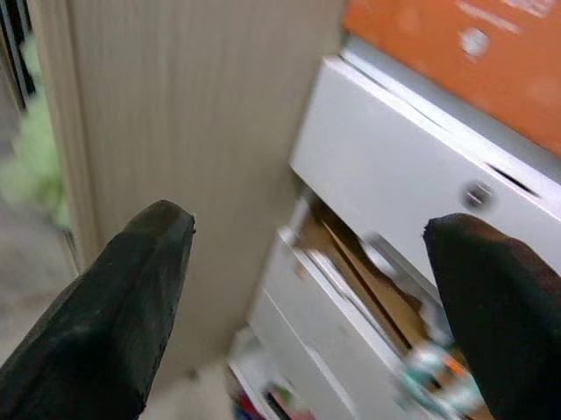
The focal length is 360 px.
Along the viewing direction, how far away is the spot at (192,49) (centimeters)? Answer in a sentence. The spot at (192,49) sits 29 centimeters from the camera.
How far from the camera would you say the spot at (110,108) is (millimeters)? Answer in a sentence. The spot at (110,108) is at a depth of 283 millimeters.
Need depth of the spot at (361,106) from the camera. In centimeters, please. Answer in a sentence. The camera is separated from the spot at (361,106) by 33 centimeters.
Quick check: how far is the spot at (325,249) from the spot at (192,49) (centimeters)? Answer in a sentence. A string stretched from the spot at (325,249) to the spot at (192,49) would measure 30 centimeters.
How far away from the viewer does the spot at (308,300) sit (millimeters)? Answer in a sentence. The distance from the camera to the spot at (308,300) is 510 millimeters.
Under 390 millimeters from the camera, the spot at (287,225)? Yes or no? No.
